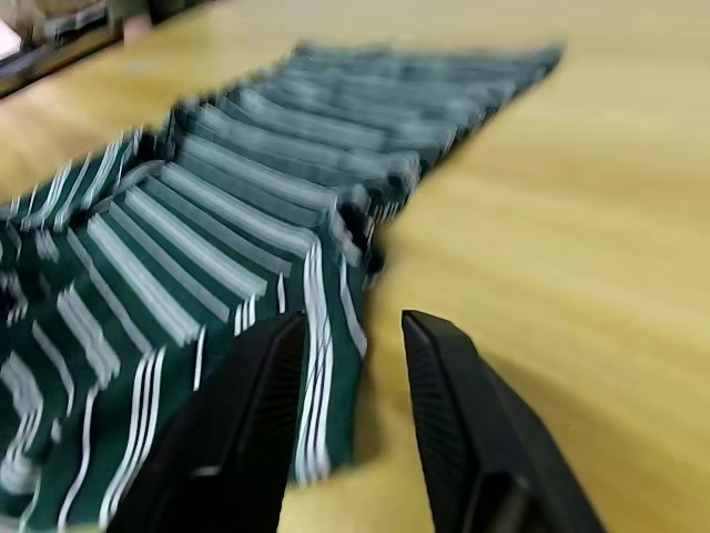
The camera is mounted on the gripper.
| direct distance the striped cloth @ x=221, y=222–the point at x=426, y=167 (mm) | 135 |
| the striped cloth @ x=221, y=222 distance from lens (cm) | 22 |
